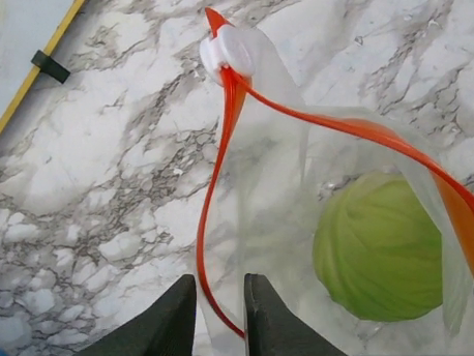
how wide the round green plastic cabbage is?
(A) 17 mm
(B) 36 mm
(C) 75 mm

C

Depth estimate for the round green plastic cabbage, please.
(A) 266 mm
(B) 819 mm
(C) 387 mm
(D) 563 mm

A

